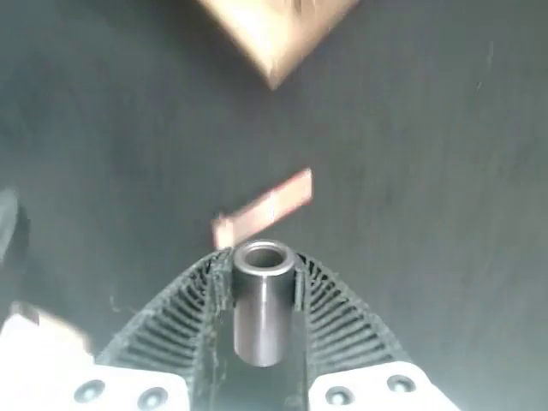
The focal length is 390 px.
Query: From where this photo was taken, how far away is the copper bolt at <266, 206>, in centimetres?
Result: approx. 27.7 centimeters
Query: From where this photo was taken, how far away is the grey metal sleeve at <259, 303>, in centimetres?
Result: approx. 11.3 centimeters
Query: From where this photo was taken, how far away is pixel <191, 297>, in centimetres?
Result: approx. 10.1 centimeters
